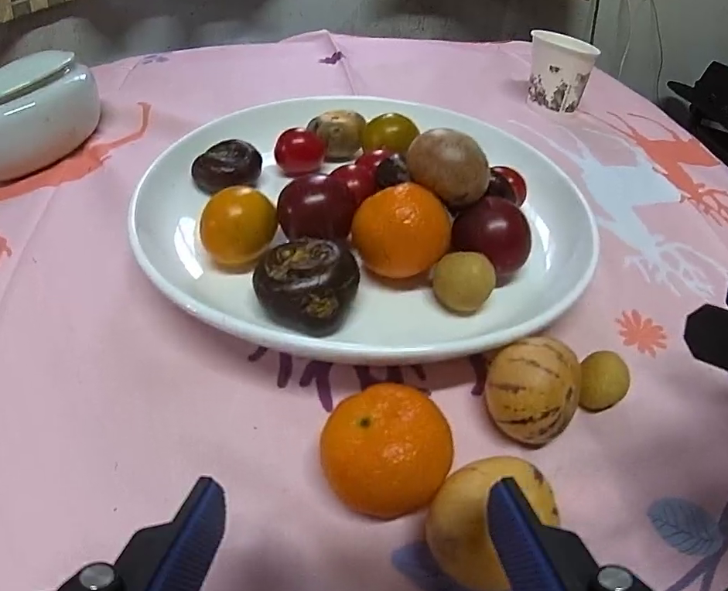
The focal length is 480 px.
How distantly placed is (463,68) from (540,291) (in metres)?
0.38

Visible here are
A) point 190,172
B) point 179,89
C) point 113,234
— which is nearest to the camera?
point 113,234

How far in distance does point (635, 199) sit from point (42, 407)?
1.362 ft

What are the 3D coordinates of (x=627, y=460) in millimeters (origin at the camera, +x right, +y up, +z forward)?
(116, -68, 176)

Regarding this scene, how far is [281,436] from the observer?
175 mm

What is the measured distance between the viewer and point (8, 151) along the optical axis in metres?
0.29

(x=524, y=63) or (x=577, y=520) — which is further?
(x=524, y=63)

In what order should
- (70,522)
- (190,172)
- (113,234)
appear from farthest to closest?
(190,172)
(113,234)
(70,522)

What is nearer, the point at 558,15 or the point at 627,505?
the point at 627,505

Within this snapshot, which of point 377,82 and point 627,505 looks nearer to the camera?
point 627,505

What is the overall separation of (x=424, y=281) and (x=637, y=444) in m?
0.13

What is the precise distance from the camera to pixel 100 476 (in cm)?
15.4

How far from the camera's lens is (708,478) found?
0.554 feet

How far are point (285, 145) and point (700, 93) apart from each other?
128.4 cm

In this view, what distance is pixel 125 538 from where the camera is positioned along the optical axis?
0.455 ft

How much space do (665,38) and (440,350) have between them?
1.44 m

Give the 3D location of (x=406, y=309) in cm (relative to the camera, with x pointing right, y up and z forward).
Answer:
(2.0, -0.6, 21.9)

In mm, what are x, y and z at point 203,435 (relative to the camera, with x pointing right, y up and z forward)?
(-63, -54, 172)

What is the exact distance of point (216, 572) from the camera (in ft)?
0.44

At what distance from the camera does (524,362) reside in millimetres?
165

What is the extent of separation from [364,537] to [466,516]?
41mm

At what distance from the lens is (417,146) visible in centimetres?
21.4

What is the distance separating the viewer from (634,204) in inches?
12.97
